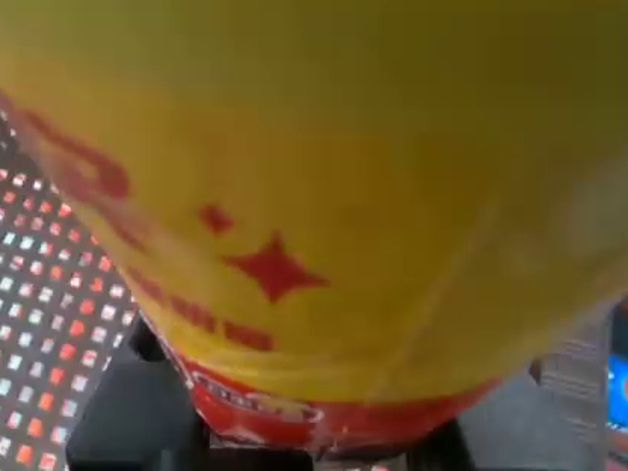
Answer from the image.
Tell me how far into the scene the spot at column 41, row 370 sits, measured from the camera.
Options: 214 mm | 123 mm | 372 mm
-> 214 mm
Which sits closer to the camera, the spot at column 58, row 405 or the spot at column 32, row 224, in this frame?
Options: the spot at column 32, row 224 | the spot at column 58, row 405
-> the spot at column 58, row 405
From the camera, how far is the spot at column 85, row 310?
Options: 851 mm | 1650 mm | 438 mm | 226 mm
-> 226 mm
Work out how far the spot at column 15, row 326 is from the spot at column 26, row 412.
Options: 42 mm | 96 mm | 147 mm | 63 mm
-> 42 mm
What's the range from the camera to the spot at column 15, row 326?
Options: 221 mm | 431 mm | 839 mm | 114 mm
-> 221 mm
